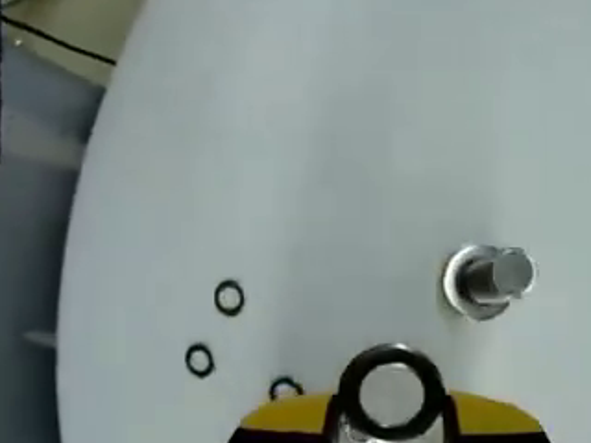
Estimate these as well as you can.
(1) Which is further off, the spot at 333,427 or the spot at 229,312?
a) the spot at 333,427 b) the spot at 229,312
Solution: b) the spot at 229,312
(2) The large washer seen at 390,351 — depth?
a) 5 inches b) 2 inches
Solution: a) 5 inches
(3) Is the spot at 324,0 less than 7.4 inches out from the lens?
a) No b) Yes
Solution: a) No
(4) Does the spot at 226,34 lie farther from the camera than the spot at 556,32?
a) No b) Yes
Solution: b) Yes
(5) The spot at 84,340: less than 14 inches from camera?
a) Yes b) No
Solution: a) Yes
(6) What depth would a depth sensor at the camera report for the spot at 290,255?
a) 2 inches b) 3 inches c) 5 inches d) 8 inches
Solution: d) 8 inches
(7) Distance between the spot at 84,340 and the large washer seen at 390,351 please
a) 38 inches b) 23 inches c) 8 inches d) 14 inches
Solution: c) 8 inches
